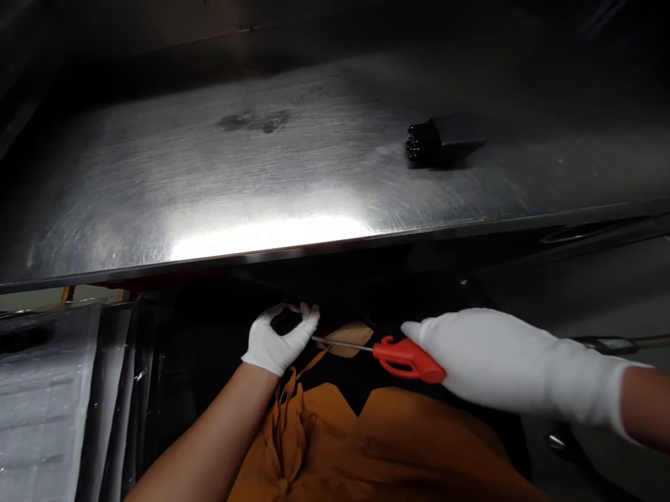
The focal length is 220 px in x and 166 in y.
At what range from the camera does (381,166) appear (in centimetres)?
22.6

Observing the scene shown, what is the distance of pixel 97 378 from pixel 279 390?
34.4cm

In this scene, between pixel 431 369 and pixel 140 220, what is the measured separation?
12.92 inches

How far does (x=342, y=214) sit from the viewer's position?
0.659 ft

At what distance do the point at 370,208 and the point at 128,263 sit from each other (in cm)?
22.8

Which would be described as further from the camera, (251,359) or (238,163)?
(251,359)

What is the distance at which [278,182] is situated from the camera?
214 millimetres

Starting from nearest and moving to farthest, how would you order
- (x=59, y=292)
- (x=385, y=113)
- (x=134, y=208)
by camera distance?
(x=134, y=208), (x=385, y=113), (x=59, y=292)

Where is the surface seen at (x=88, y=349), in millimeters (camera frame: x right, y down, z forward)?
(-450, 243, 323)

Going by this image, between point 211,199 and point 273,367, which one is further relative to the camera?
point 273,367

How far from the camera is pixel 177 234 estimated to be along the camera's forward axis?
182mm

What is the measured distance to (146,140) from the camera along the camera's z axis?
0.241m

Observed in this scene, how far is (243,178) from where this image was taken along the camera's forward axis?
0.215m

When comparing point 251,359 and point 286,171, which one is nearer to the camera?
point 286,171

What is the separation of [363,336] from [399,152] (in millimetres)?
400

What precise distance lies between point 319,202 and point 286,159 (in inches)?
3.24

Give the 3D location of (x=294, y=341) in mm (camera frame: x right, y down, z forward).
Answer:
(-61, 181, 328)

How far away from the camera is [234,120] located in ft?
0.853

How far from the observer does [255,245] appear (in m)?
0.183

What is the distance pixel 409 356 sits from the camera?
0.236 metres

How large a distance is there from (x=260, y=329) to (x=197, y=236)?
222mm

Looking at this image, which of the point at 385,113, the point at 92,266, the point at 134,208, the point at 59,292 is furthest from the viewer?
the point at 59,292

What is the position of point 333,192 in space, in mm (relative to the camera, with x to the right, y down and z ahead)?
(-3, -73, 210)
